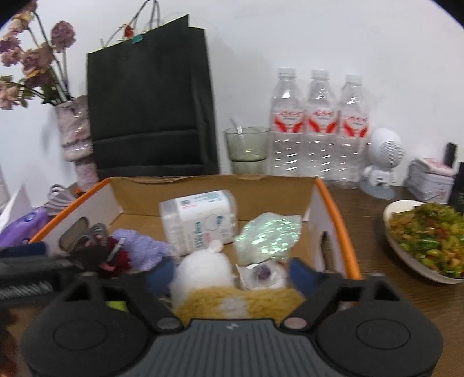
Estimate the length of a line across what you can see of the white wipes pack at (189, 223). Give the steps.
True size ≈ 8.3 cm
Endpoints: (164, 230), (236, 212)
Size in the image = √((236 - 164)² + (230 - 212)²) = 74 px
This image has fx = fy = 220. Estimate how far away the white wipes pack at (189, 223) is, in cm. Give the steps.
Depth = focal length × true size / size in the image = 220 × 8.3 / 74 = 24.7 cm
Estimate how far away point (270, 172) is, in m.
0.407
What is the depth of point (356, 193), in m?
0.378
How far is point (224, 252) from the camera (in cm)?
25.8
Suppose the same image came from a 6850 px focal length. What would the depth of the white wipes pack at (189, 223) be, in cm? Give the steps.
Depth = focal length × true size / size in the image = 6850 × 8.3 / 74 = 768.3 cm
